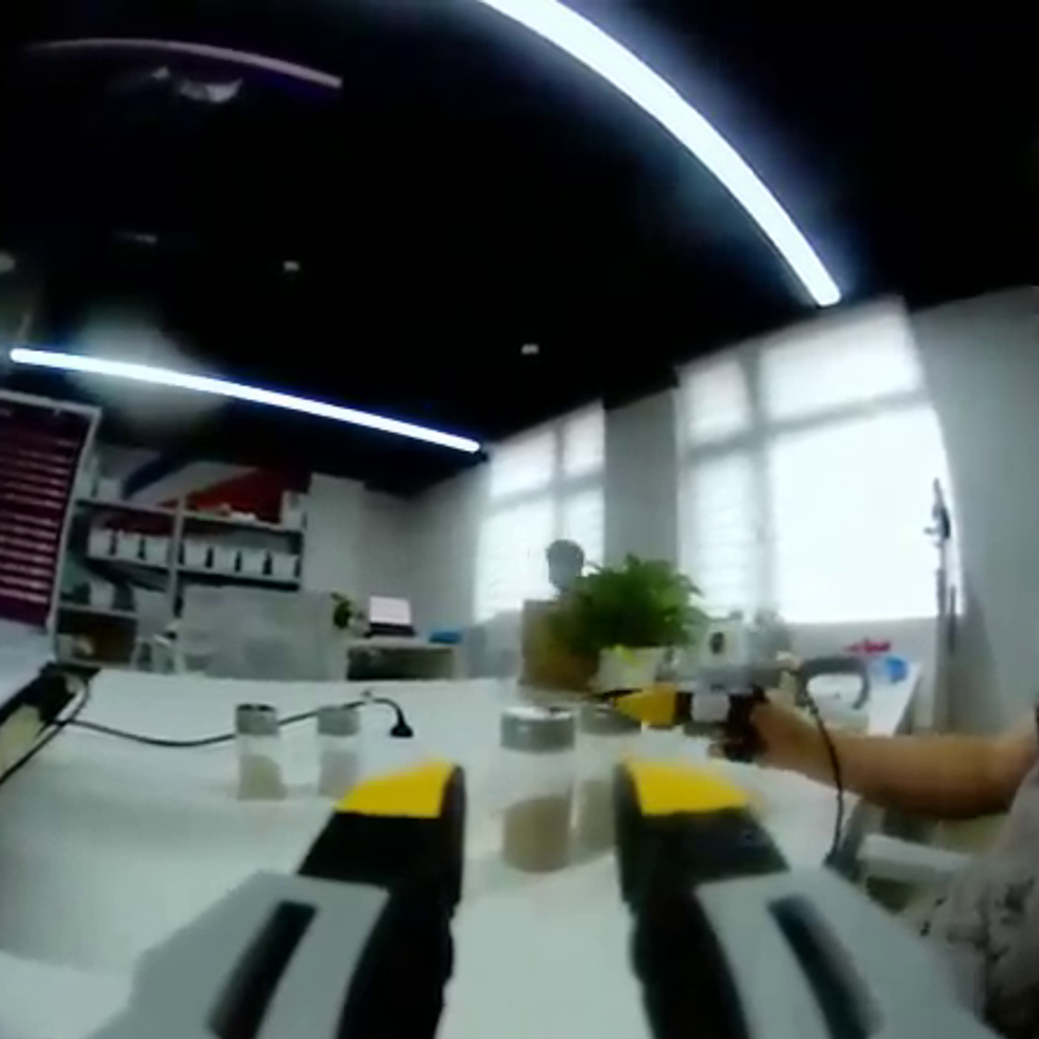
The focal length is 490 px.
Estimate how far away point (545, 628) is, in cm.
132.8
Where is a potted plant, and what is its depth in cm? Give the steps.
Location: (626, 614)
Edge pixels: (589, 657), (676, 570)
Size in pixels = √((676 - 589)² + (657 - 570)²) = 123 px
Real size ≈ 31.6 cm
Distance from the camera = focal length × real size / size in pixels = 490 × 31.6 / 123 = 125.9 cm
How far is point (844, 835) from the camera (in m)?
0.313
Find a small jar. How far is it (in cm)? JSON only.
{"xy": [538, 737], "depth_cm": 32.5}
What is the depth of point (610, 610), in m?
1.201
